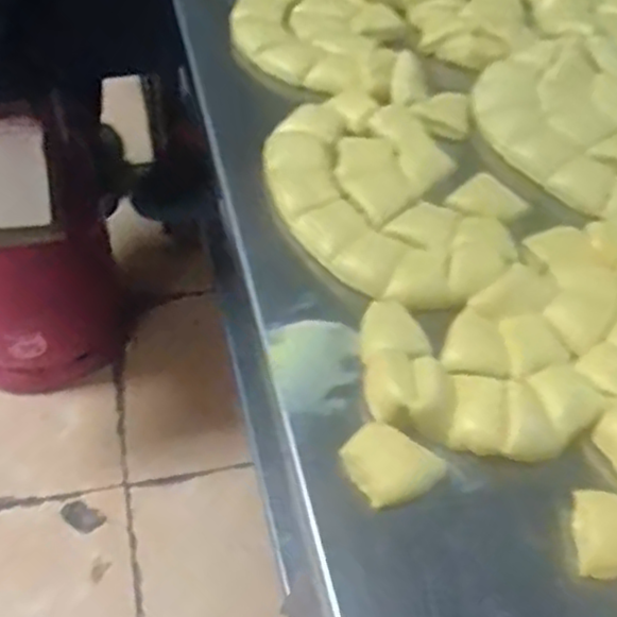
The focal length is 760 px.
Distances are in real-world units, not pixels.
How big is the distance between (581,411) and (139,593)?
0.982 metres

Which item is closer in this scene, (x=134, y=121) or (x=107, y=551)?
(x=107, y=551)

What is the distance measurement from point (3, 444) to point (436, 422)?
3.780ft

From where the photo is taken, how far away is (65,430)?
138.1 centimetres

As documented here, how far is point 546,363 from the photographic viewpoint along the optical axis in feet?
1.446

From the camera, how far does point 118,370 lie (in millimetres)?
1488

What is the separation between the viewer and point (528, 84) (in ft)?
2.001

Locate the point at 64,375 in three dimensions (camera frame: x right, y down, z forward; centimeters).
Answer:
(-47.0, 12.9, 147.1)

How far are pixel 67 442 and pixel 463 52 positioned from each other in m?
1.017

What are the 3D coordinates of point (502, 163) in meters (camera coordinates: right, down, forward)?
(0.142, -0.106, 0.563)

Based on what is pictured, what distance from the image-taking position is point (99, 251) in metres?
1.582

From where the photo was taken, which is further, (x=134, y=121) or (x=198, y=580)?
(x=134, y=121)

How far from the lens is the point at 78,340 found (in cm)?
144.3

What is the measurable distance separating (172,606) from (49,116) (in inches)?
32.55

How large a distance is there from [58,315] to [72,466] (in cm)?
27.5

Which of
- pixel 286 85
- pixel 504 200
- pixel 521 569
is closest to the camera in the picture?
pixel 521 569

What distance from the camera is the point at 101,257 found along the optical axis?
1569 millimetres

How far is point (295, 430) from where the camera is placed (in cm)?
42.0

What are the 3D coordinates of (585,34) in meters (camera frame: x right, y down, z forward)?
(0.232, -0.229, 0.649)

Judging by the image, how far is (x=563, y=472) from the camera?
404mm

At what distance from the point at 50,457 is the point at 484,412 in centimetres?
109.8

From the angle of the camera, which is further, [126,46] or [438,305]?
[126,46]

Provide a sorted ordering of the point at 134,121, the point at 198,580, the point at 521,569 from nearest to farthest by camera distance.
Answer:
the point at 521,569
the point at 198,580
the point at 134,121
